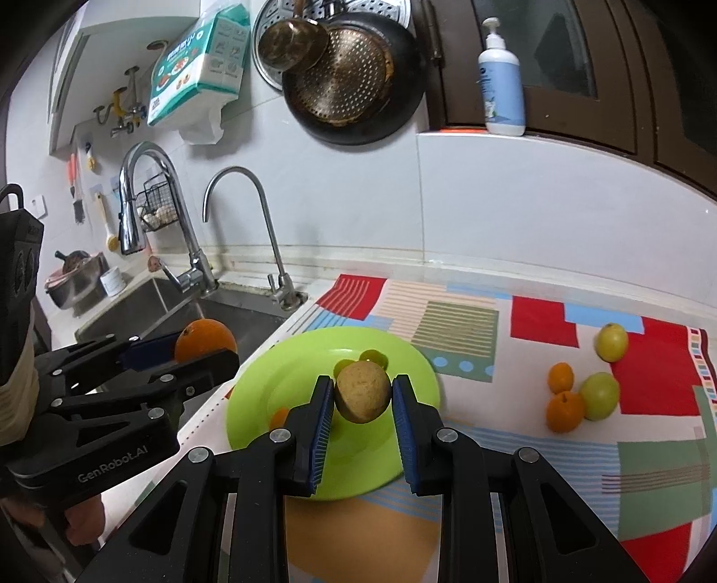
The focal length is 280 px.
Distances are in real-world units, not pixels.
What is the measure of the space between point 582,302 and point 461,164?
27.8cm

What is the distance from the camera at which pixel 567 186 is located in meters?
0.271

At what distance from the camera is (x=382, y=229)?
1.441 feet

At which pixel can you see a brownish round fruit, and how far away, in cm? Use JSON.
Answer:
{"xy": [362, 393], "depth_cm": 11.1}

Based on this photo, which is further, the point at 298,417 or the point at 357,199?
the point at 357,199

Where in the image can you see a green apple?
(599, 395)

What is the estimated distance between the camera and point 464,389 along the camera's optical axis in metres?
0.270

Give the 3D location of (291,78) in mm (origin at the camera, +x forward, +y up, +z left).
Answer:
(295, 342, 106)

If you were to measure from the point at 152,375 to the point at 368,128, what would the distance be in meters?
0.375

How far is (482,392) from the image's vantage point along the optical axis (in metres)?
0.262

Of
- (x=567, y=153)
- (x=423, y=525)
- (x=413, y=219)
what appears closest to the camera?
(x=423, y=525)

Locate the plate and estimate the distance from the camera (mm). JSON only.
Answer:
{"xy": [412, 359], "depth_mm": 294}

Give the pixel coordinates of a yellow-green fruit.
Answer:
(612, 342)

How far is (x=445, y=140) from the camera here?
0.316 metres

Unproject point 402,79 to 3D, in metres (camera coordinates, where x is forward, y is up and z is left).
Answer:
(0.260, 0.292, -0.051)

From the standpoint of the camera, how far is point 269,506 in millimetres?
47

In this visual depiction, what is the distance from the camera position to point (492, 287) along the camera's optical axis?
0.390m

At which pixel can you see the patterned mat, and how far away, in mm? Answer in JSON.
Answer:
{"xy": [538, 314], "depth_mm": 338}

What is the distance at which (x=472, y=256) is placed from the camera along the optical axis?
39.8 centimetres

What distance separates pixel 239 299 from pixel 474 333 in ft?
1.490

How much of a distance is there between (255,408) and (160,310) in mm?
518
